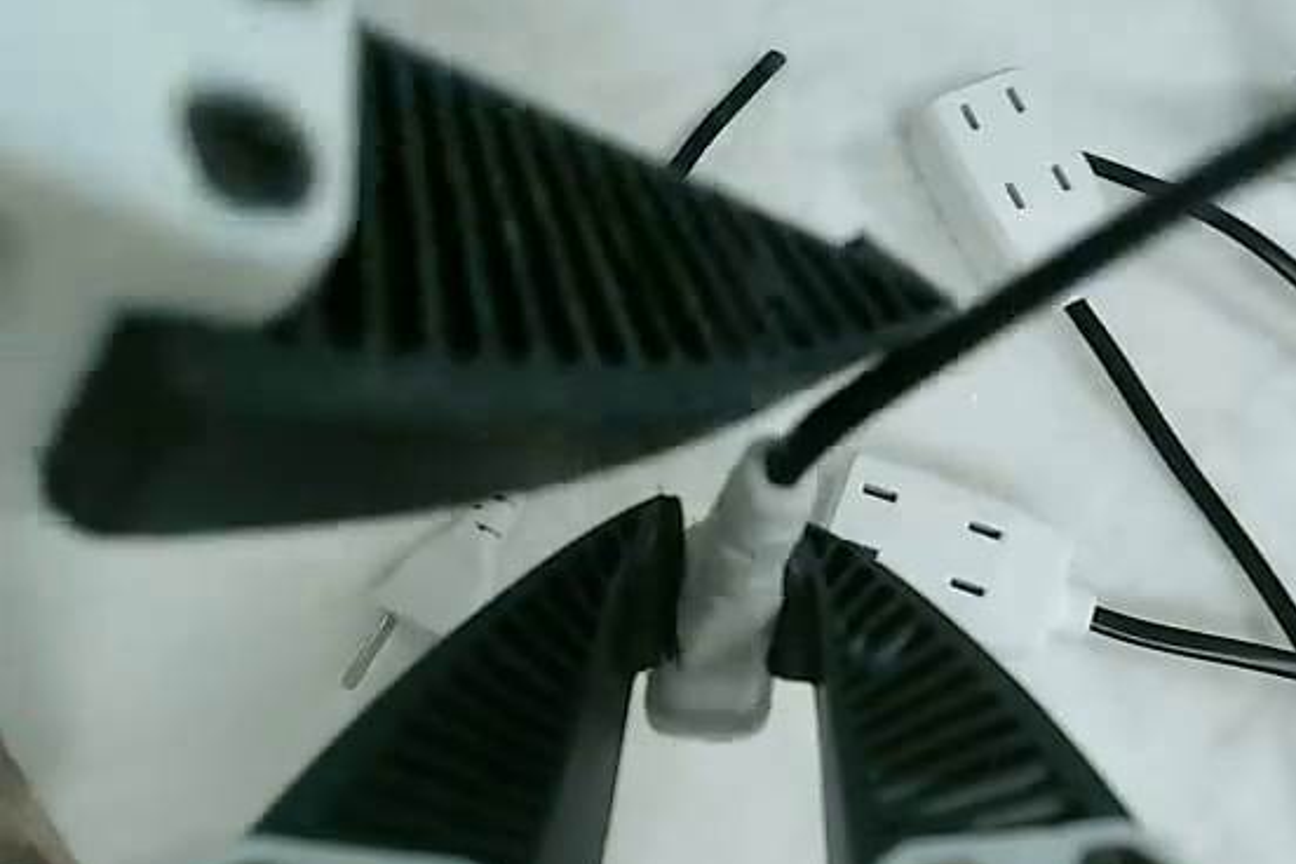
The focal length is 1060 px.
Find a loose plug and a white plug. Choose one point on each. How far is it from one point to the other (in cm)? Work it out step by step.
Loose plug: at (426, 602), depth ≈ 22.7 cm
White plug: at (707, 677), depth ≈ 12.6 cm
Difference in the image plane ≈ 6.4 cm
Depth difference = 22.7 − 12.6 = 10.1 cm
Total distance = √(difference in the image plane² + depth difference²) = √(6.4² + 10.1²) = 12.0 cm
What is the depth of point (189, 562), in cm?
23.3
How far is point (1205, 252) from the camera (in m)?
0.266
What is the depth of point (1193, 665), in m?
0.226
